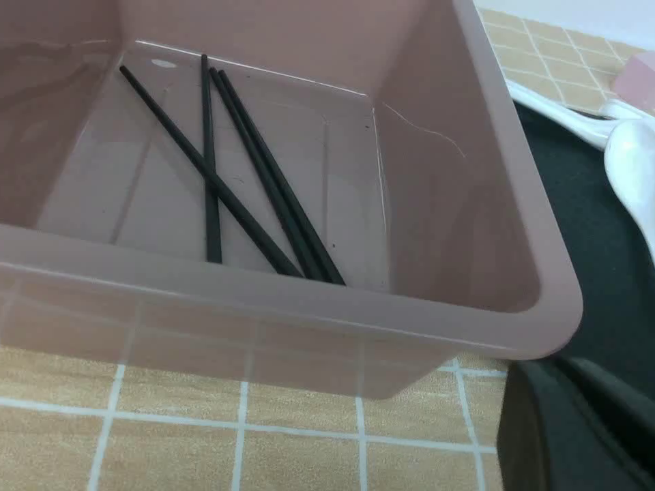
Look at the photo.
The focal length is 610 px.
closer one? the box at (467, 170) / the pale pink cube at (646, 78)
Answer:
The box.
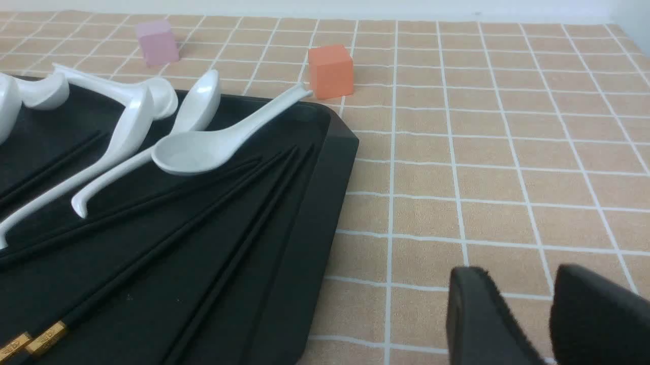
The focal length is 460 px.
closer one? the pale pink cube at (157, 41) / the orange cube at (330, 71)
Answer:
The orange cube.
